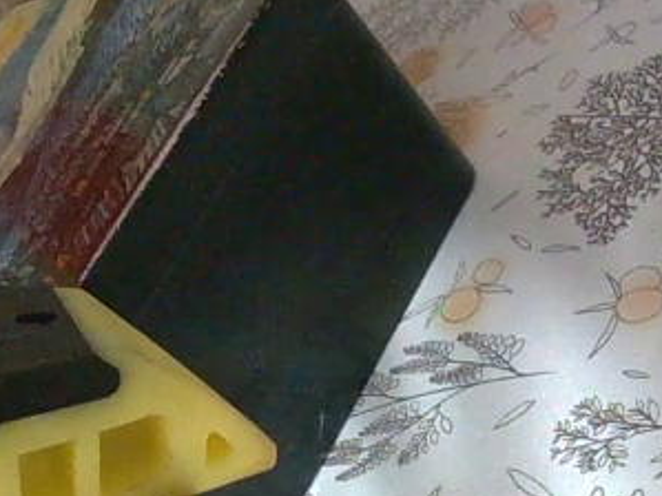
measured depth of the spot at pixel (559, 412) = 18.9cm.
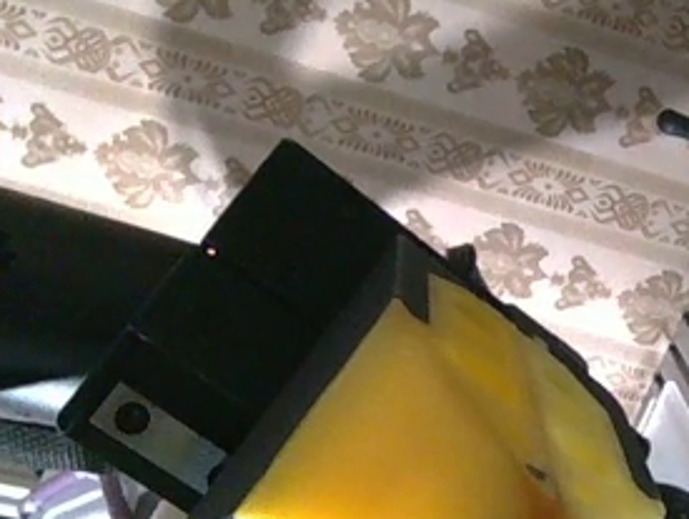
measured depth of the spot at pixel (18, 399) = 24.9cm.
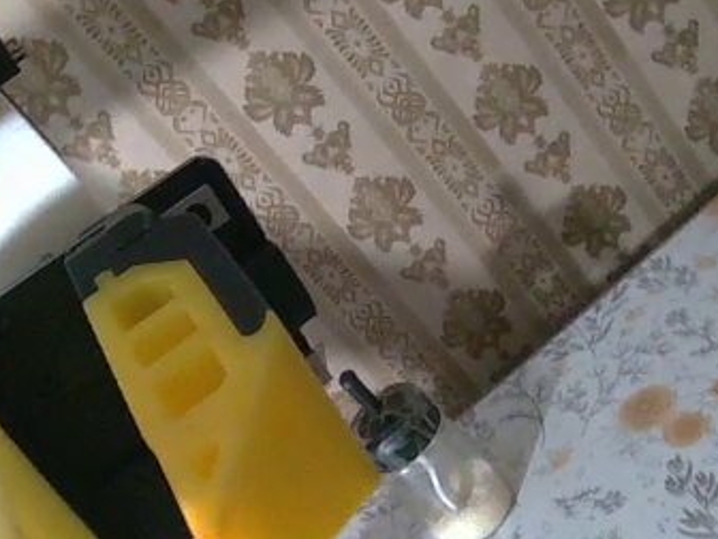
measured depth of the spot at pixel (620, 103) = 75.8cm.
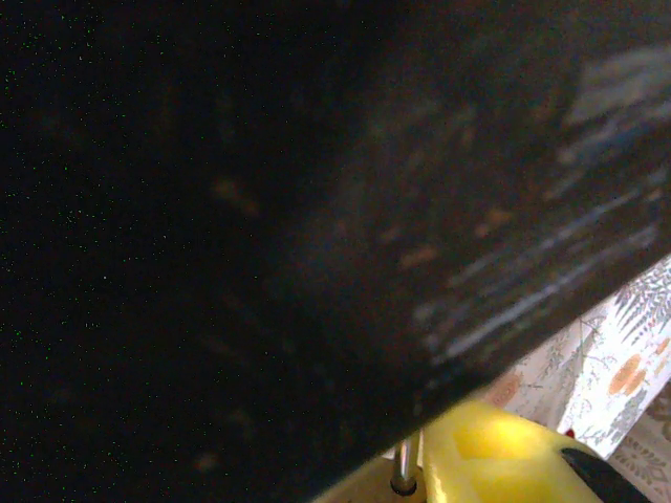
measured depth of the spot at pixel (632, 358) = 32.8cm.
